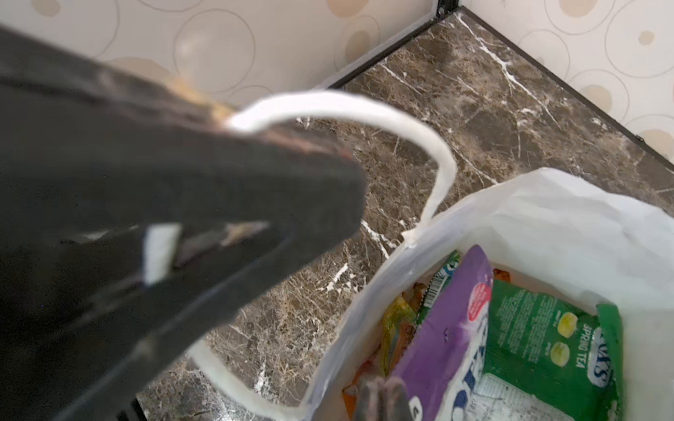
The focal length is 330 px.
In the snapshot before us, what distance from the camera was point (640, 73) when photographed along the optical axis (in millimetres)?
417

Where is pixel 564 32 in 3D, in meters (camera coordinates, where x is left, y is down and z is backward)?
(-0.366, -0.269, -0.478)

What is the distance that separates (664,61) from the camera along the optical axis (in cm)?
38.8

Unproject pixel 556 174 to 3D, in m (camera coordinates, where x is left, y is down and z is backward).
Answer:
(-0.109, -0.017, -0.146)

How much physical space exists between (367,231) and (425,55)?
316mm

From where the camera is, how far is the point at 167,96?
4.9cm

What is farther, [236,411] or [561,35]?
[561,35]

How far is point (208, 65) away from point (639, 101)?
0.62m

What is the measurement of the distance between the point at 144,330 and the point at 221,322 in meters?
0.01

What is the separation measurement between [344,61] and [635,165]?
1.605ft

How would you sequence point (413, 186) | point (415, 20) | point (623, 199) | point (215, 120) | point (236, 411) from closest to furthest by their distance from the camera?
1. point (215, 120)
2. point (623, 199)
3. point (236, 411)
4. point (413, 186)
5. point (415, 20)

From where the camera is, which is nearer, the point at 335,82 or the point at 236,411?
the point at 236,411

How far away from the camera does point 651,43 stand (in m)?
0.39

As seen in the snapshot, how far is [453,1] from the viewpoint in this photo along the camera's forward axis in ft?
1.97

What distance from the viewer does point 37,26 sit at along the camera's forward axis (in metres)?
0.33

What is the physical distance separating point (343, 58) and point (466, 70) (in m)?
0.21

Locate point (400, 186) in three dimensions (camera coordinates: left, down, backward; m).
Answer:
(-0.091, -0.031, -0.447)

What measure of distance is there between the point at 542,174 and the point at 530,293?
110 millimetres

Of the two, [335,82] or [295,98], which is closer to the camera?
[295,98]

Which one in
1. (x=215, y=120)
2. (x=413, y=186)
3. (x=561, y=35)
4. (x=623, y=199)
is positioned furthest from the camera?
(x=561, y=35)

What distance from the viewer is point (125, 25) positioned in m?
0.37

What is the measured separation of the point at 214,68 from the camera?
17.91 inches

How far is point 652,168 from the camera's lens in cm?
41.5
